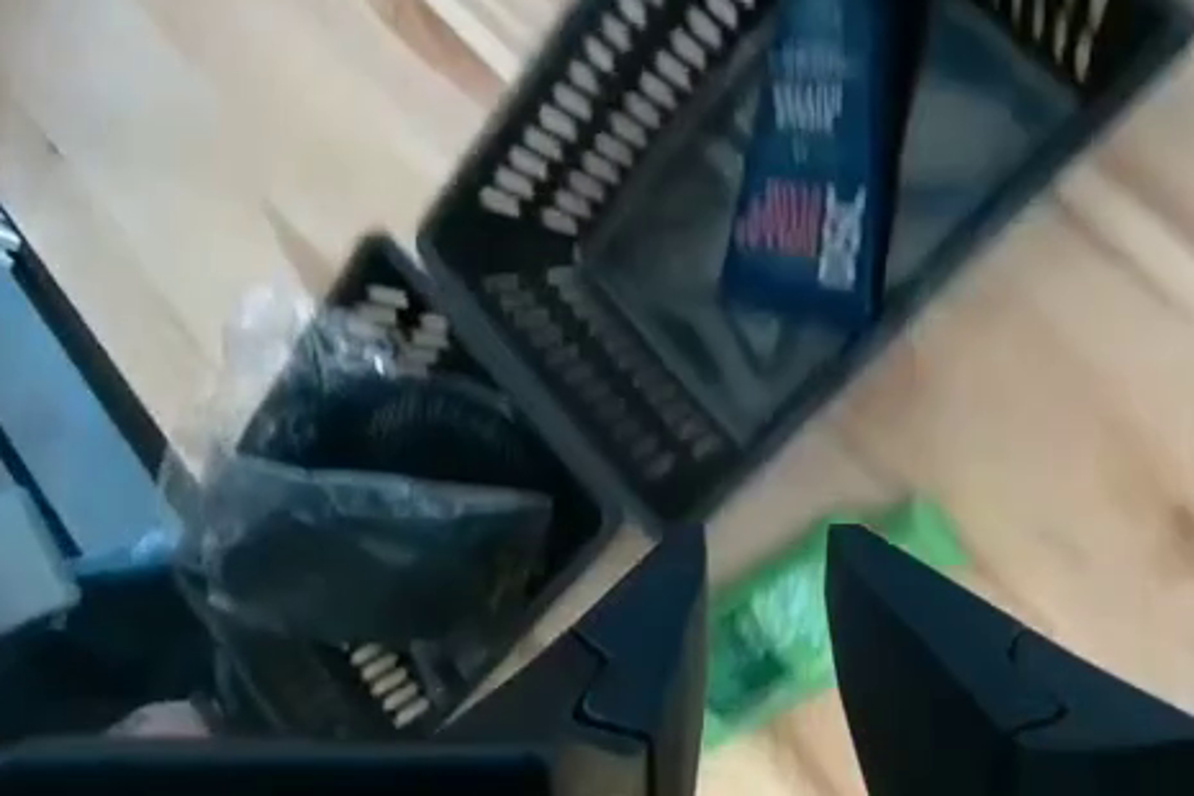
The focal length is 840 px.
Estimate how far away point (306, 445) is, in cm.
25.2
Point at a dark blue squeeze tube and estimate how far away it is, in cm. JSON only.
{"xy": [822, 157], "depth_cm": 21.2}
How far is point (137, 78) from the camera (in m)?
0.359
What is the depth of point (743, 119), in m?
0.237
